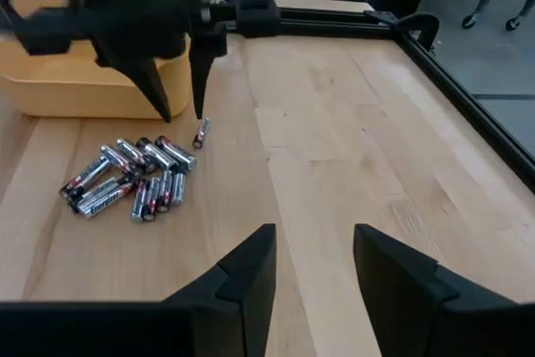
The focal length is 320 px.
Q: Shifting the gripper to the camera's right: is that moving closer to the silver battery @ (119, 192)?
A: no
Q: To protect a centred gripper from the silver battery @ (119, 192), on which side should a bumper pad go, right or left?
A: left
